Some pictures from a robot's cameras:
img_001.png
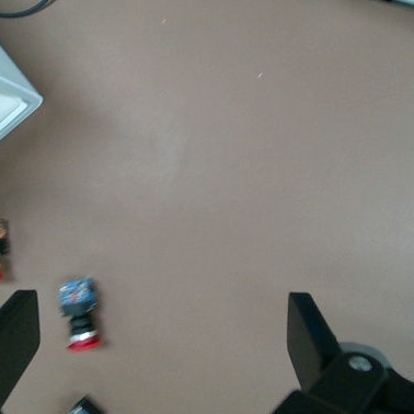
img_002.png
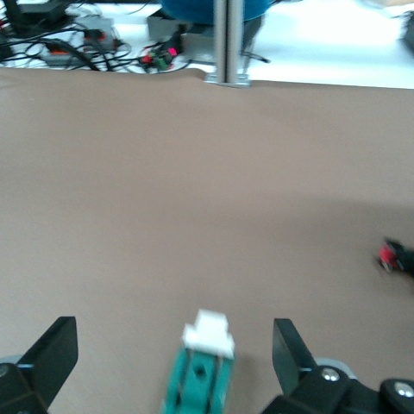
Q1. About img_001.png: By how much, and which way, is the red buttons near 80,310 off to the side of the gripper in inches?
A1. Probably 4.6 inches left.

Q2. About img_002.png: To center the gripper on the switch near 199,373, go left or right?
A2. Right, no doubt.

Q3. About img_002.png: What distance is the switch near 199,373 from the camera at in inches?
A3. I'd estimate 9.5 inches.

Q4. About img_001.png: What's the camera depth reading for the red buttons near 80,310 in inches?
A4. I'd estimate 19.2 inches.

